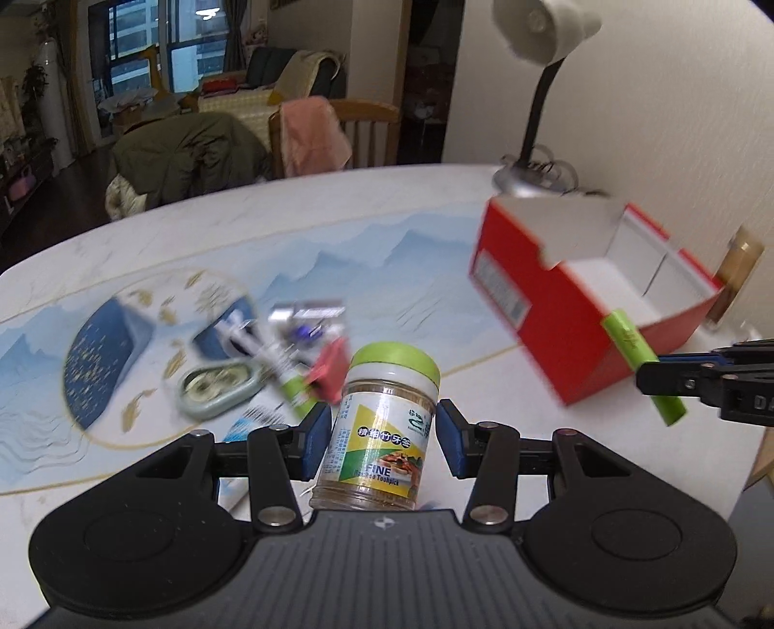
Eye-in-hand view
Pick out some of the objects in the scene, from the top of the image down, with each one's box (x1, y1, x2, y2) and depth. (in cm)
wooden chair: [137, 45, 170, 100], 268.5 cm
sofa: [200, 46, 347, 100], 269.8 cm
red plastic object: [202, 78, 238, 93], 256.6 cm
pink cloth: [281, 96, 352, 178], 105.4 cm
wooden chair: [268, 99, 401, 179], 106.9 cm
dark green jacket: [110, 112, 272, 209], 99.2 cm
red cardboard box: [471, 195, 720, 404], 30.1 cm
red plastic object: [306, 338, 351, 404], 29.0 cm
blue white packet: [218, 385, 301, 511], 29.4 cm

